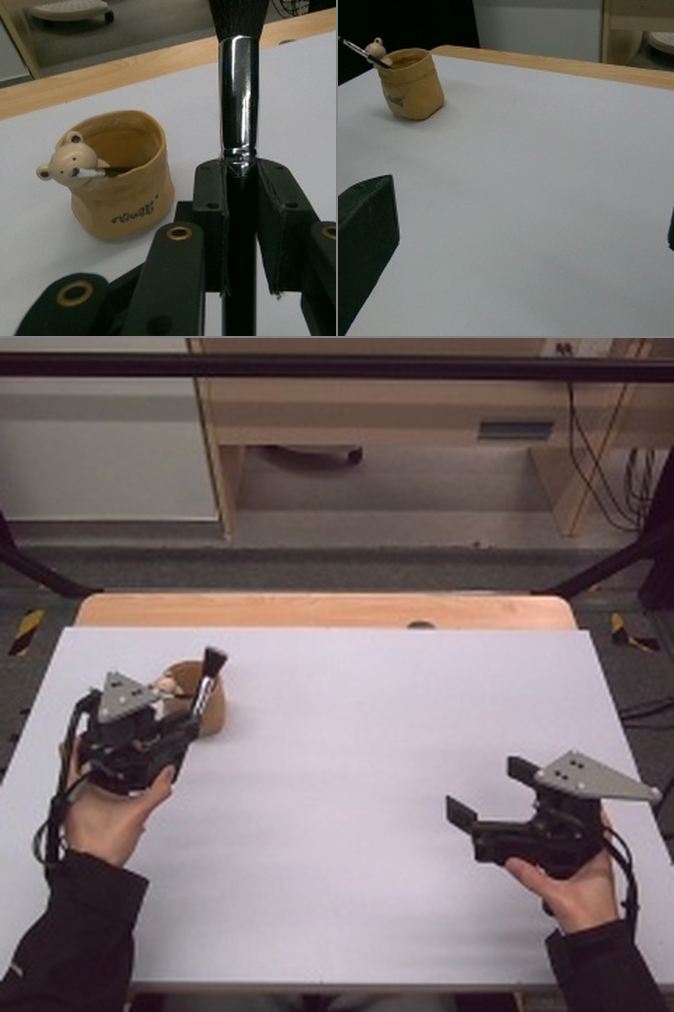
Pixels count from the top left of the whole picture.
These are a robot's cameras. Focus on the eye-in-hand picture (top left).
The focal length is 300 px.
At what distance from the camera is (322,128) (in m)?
0.32

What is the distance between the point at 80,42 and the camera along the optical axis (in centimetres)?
165.6

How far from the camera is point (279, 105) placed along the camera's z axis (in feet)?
1.13

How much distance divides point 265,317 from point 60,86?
0.38 metres

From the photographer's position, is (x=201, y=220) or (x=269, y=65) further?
(x=269, y=65)

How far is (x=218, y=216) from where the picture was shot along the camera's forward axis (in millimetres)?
69

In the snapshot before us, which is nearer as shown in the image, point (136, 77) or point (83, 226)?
point (83, 226)

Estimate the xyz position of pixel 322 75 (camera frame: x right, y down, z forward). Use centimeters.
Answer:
(20.4, -12.3, 37.6)

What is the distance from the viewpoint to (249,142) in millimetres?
83

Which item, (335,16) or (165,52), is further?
(335,16)

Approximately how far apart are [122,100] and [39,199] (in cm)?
14.9

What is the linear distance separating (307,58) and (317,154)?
7.22 inches

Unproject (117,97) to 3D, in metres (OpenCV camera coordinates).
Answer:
(-0.060, -0.085, 0.376)

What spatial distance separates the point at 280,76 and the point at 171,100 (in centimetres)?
14.8

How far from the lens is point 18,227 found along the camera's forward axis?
275 mm

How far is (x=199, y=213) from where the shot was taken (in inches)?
2.75

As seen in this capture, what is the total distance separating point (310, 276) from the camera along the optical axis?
0.07 meters
